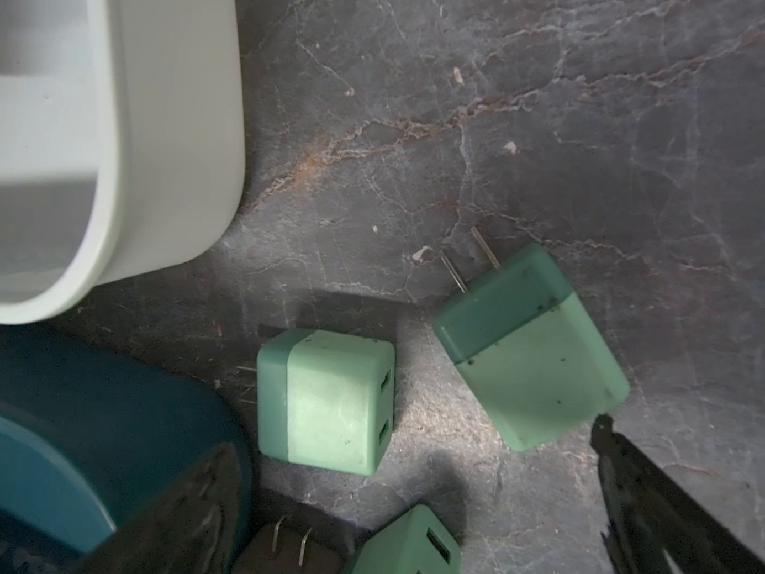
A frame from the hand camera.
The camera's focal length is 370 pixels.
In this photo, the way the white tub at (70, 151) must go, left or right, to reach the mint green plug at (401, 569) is right.
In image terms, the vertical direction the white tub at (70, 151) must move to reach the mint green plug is down.
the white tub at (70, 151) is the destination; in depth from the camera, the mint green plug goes farther
